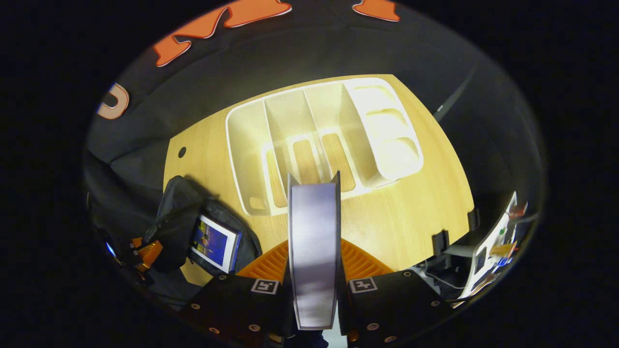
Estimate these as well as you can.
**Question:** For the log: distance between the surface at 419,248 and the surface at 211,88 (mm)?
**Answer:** They're about 755 millimetres apart.

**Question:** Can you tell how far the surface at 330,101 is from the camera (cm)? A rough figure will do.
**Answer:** Roughly 28 centimetres from the viewpoint.

